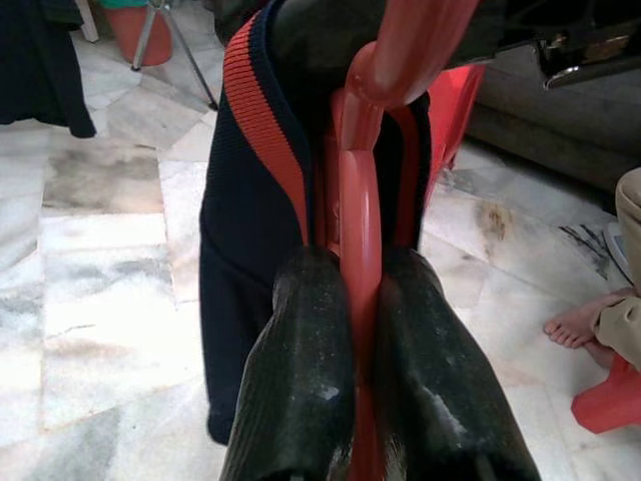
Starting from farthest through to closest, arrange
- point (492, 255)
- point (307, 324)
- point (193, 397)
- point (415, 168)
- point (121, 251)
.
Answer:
point (492, 255) > point (121, 251) > point (193, 397) > point (415, 168) > point (307, 324)

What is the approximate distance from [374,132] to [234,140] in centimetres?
5.2

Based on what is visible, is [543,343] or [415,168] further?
[543,343]

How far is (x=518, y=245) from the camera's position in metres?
1.208

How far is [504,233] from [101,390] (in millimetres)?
1127

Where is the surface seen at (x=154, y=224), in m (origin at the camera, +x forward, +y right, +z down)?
(1.024, -0.436, -0.038)

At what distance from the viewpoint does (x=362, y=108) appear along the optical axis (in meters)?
0.077

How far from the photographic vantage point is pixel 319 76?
0.095m

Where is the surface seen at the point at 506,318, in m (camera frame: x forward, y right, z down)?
(1.025, 0.461, 0.200)

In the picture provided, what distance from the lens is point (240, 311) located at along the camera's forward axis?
0.176 m

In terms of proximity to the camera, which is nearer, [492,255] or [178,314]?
[178,314]

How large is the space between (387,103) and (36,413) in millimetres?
930

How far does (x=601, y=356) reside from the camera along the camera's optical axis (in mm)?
971

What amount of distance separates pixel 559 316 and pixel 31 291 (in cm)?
124.1

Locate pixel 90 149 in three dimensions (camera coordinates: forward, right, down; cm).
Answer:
(117.3, -68.9, -26.5)

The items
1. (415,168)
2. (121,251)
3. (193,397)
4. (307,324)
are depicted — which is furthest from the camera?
(121,251)

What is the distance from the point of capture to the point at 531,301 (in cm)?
107.2

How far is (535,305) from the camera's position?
1063mm

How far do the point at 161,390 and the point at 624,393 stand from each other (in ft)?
2.950

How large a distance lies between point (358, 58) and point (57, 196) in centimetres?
120.9

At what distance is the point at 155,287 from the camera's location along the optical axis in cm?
91.8

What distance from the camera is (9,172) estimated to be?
1083 mm

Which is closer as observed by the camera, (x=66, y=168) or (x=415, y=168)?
(x=415, y=168)
